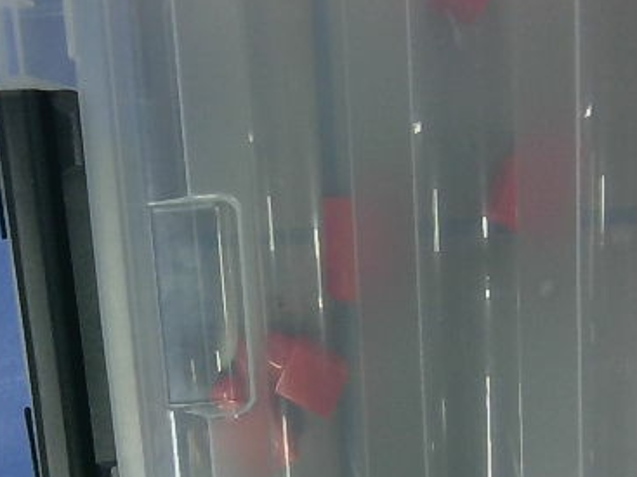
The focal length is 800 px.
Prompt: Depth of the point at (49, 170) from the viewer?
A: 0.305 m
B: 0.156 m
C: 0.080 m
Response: A

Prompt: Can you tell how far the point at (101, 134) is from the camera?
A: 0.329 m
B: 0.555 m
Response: A

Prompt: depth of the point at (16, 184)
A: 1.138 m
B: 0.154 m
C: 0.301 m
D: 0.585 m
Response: C

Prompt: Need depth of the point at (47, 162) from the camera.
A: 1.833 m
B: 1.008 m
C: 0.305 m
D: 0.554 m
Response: C

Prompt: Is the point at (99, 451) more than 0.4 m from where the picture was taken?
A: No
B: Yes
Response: A

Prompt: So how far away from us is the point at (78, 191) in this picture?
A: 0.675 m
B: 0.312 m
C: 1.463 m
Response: B

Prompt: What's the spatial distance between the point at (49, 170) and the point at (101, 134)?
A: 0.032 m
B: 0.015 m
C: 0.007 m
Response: A

